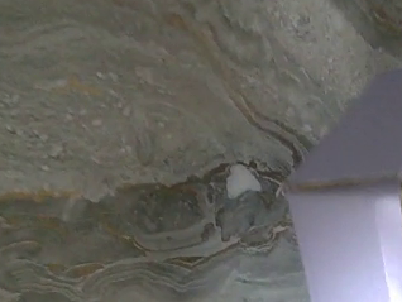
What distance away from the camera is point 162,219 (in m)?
0.255

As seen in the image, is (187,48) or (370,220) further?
(187,48)

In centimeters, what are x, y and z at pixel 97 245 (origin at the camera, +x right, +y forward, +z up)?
(-4.8, 24.1, -4.5)

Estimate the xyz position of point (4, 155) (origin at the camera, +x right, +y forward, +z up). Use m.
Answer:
(-0.083, 0.228, -0.003)

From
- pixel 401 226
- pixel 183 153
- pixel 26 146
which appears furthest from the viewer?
pixel 183 153

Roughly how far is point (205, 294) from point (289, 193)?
12.1 cm

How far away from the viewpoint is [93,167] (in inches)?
9.58

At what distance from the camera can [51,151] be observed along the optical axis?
23.7cm

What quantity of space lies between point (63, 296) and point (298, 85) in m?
0.175

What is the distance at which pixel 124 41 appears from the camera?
0.841ft

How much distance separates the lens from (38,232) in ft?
0.756

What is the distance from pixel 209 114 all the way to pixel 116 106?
49 mm

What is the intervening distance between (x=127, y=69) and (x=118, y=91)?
12 mm

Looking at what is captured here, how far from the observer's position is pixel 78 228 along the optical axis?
0.238 m

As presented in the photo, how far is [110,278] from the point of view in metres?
0.241

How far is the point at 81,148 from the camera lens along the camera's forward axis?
9.53 inches

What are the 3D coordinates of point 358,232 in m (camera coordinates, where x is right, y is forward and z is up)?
(0.050, 0.150, -0.025)

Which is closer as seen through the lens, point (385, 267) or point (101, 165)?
point (385, 267)

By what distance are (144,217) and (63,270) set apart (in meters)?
0.044

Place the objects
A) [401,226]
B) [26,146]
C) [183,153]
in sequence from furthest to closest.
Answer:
[183,153] > [26,146] > [401,226]

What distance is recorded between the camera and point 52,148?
0.237 meters

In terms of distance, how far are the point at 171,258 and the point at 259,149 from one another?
0.079 metres

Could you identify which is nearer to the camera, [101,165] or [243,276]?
[101,165]
